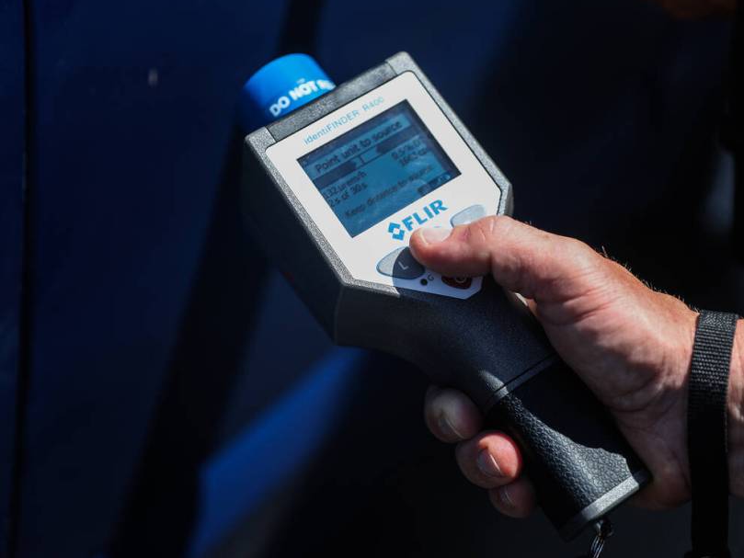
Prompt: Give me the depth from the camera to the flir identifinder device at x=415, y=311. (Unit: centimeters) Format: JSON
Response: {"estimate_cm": 65.9}

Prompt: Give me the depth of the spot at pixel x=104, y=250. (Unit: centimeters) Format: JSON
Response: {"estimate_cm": 67.1}

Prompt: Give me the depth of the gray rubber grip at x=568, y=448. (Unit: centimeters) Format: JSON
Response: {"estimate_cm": 64.8}

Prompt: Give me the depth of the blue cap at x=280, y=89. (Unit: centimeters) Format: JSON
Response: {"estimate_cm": 65.3}

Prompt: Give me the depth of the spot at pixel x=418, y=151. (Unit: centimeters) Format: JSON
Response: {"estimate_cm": 68.4}

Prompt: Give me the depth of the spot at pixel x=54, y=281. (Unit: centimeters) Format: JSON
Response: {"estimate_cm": 65.8}

